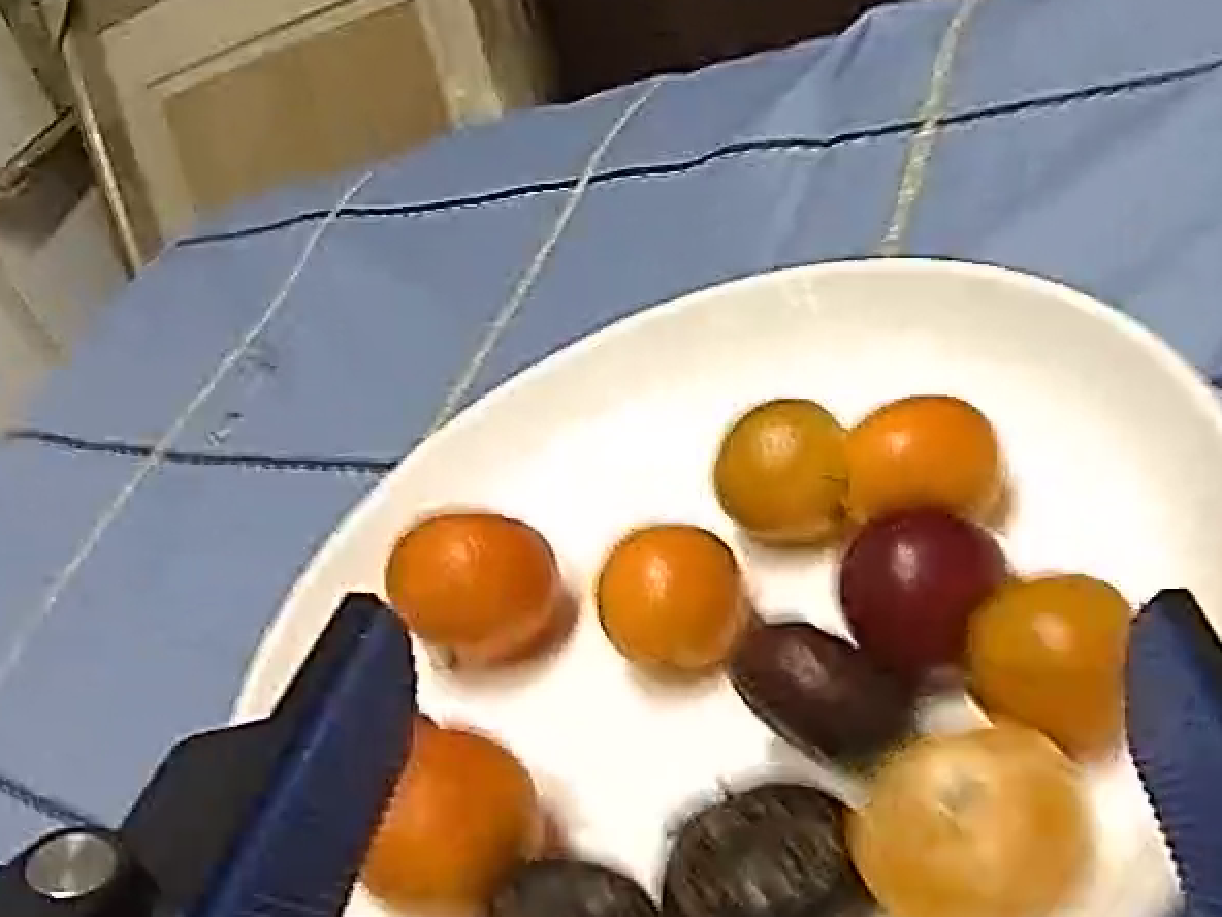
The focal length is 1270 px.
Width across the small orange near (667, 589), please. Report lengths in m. 0.036 meters
